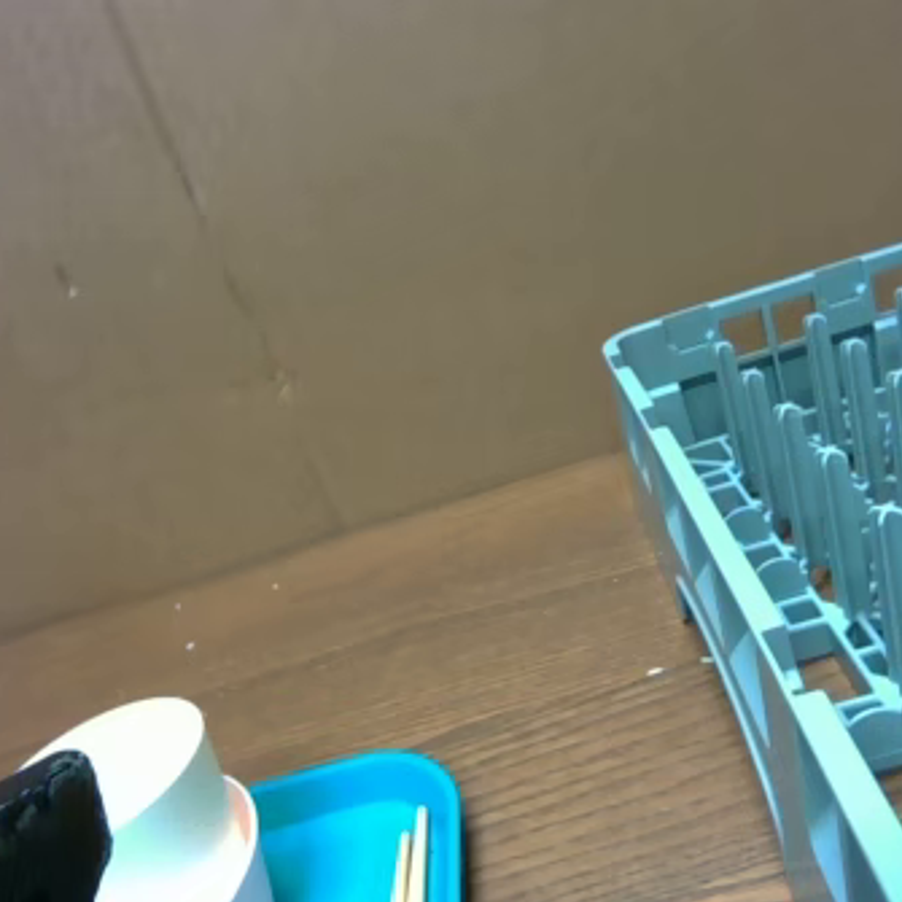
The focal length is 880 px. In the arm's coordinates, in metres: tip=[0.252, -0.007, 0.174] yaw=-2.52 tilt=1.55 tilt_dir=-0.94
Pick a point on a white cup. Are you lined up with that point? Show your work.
White cup: pixel (162, 806)
Where the gripper would land if lowered vertically: below the picture
Gap right in the picture ≈ -0.157 m
Gap up in the picture ≈ 0.138 m
Picture right, in the arm's axes = (cos(yaw), sin(yaw)) = (cos(-2.52), sin(-2.52)) = (-0.813, -0.582)
Picture up, in the arm's axes = (-sin(yaw), cos(yaw)) = (0.582, -0.813)
Move = gap right × picture right + gap up × picture up = -0.157 × (-0.813, -0.582) + 0.138 × (0.582, -0.813) = (0.208, -0.021) m
Target = tip + move = (0.252, -0.007) + (0.208, -0.021) = (0.460, -0.028) m
Length of the move = √(0.208² + (-0.021)²) = 0.209 m
Lined up (within 0.02 m)? 0.209 ≥ 0.02, so no
